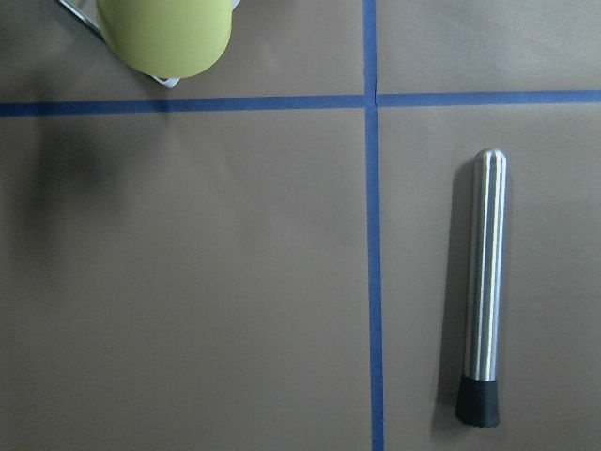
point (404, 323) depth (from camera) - 14 inches
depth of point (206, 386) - 14 inches
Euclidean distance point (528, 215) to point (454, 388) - 6 inches
